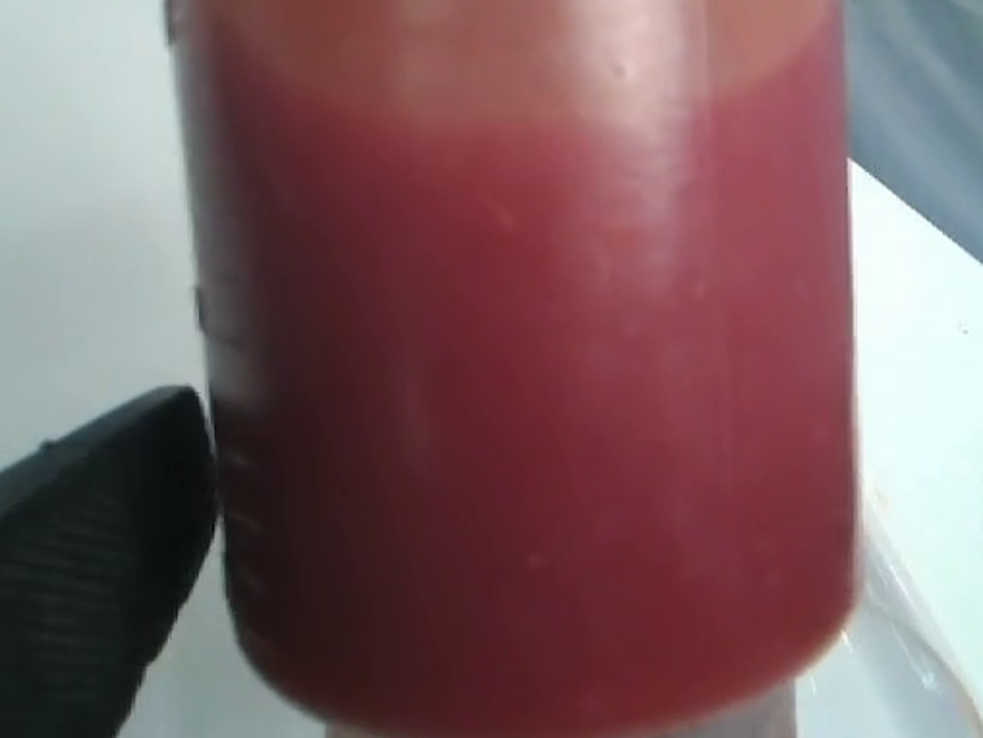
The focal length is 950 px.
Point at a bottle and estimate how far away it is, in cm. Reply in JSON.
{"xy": [506, 60], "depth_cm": 7.2}
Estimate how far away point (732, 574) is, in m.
0.080
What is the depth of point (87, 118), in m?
0.367
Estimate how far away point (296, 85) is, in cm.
7.6
